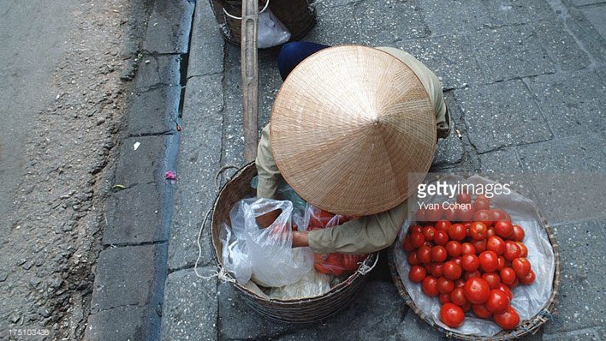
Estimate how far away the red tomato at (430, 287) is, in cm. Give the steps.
Edge pixels: (430, 275), (430, 296)
Actual size ≈ 10.7 cm
Apparent size = 296 - 275 = 21 px
Focal length ≈ 450 px
Depth = focal length * actual size / apparent size = 450 * 10.7 / 21 = 229.3 cm
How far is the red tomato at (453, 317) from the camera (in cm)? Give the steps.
Edge pixels: (451, 302), (451, 328)
Actual size ≈ 12.0 cm
Apparent size = 328 - 302 = 26 px
Depth = focal length * actual size / apparent size = 450 * 12.0 / 26 = 207.7 cm
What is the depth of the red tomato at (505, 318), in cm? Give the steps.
Edge pixels: (497, 325), (518, 313)
Actual size ≈ 11.0 cm
Apparent size = sqrt((518 - 497)^2 + (325 - 313)^2) = 24 px
Depth = focal length * actual size / apparent size = 450 * 11.0 / 24 = 206.2 cm
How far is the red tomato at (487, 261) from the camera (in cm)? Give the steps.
Edge pixels: (488, 250), (488, 273)
Actual size ≈ 10.8 cm
Apparent size = 273 - 250 = 23 px
Depth = focal length * actual size / apparent size = 450 * 10.8 / 23 = 211.3 cm
